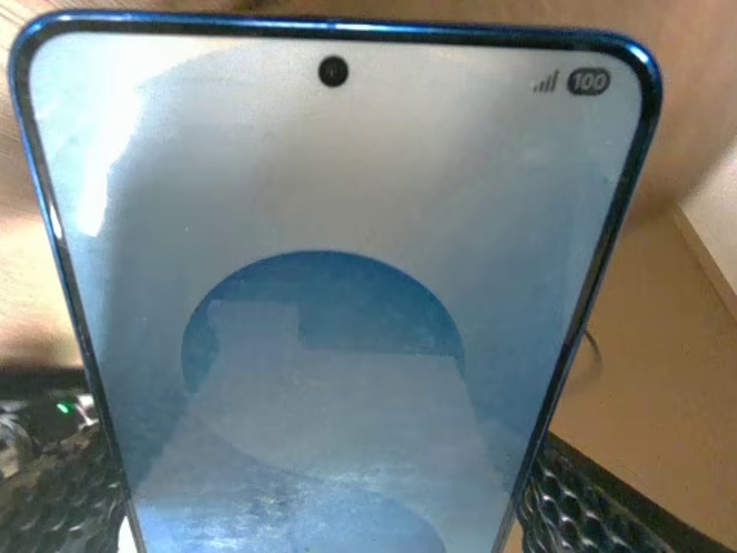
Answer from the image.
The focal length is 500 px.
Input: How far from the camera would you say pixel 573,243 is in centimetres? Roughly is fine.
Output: 7 centimetres
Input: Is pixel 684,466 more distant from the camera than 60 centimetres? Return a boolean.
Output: true
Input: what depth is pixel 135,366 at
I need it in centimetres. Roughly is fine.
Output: 8 centimetres
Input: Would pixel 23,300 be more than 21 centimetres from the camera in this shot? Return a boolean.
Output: true
